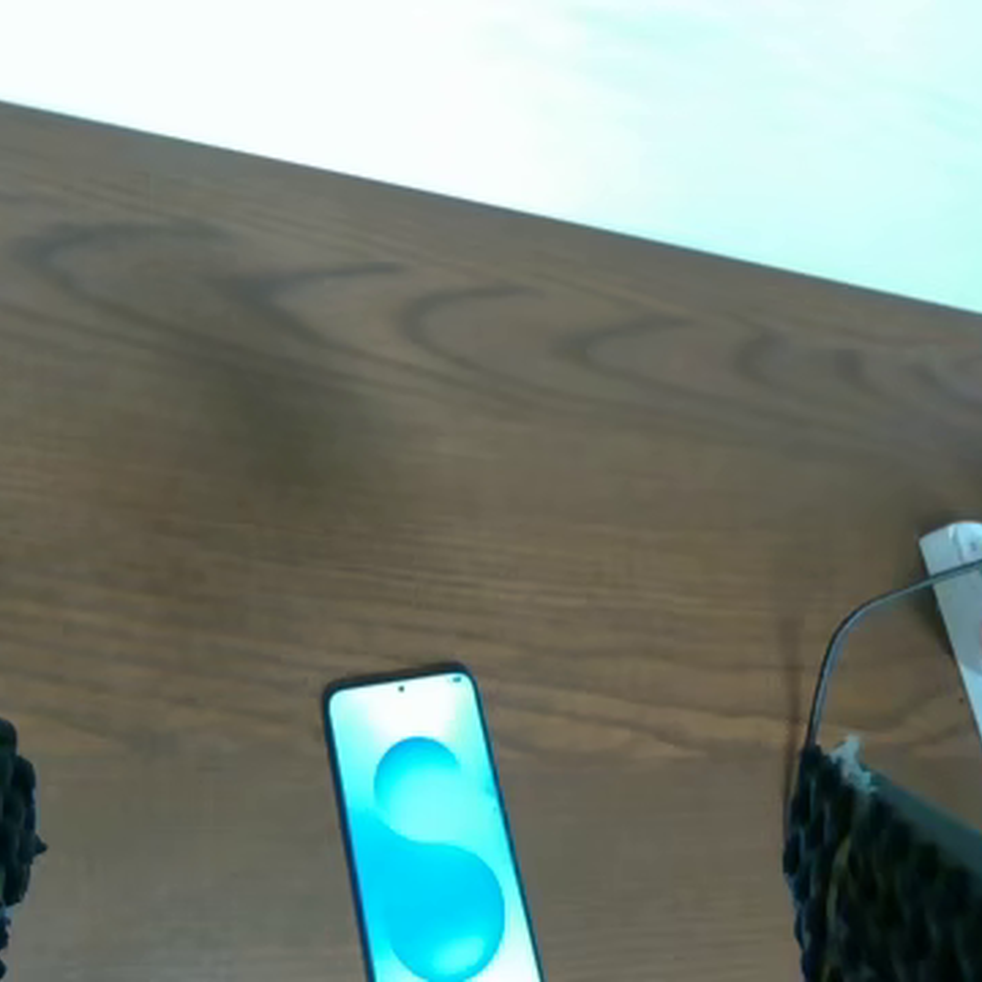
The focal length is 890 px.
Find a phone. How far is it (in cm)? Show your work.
Pixel: (445, 926)
Edges: (347, 846), (506, 818)
Size in pixels = √((506 − 347)² + (846 − 818)²) = 161 px
Physical size ≈ 7.5 cm
Depth = focal length × physical size / size in pixels = 890 × 7.5 / 161 = 41.5 cm
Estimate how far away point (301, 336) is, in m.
0.492
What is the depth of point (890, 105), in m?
0.531
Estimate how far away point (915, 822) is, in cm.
7.6
